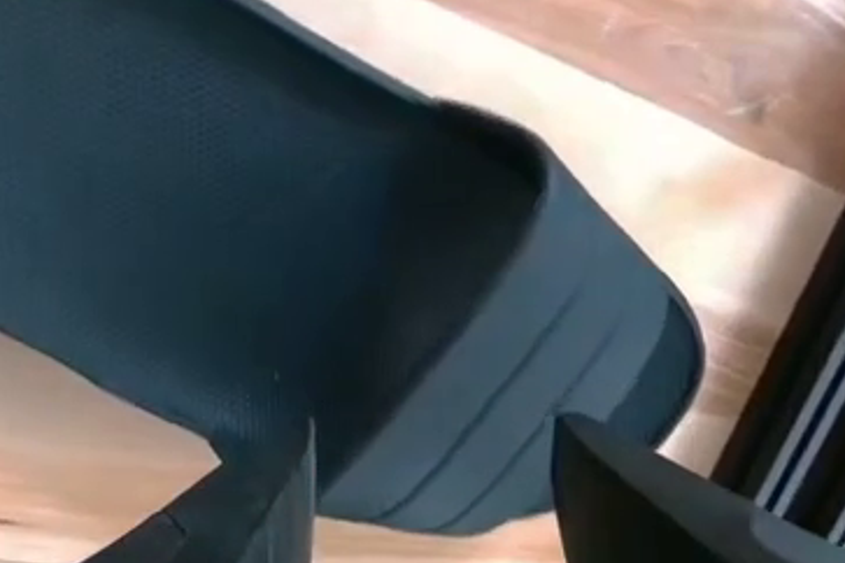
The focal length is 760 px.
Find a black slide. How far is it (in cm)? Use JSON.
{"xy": [289, 245], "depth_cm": 18.1}
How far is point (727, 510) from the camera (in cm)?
7.5
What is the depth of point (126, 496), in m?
0.20
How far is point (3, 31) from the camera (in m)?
0.14
